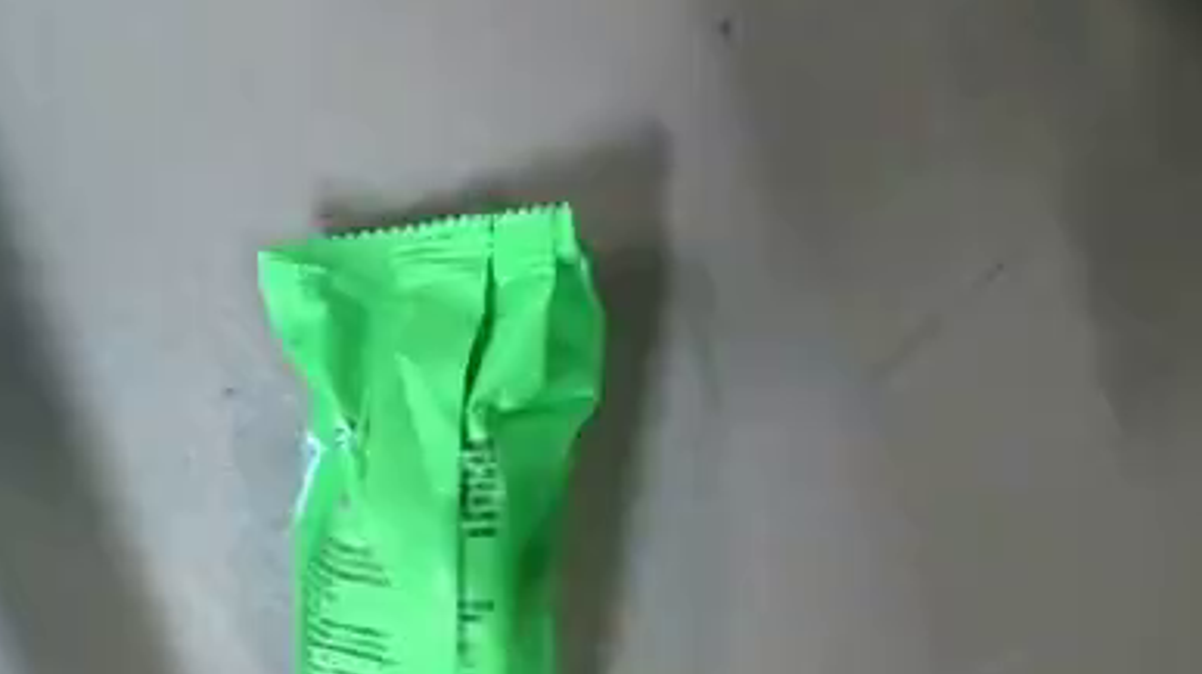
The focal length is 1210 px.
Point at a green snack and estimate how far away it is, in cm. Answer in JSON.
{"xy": [433, 510], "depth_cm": 19.8}
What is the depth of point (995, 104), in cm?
19.5
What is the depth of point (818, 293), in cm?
21.0
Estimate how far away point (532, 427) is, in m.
0.198
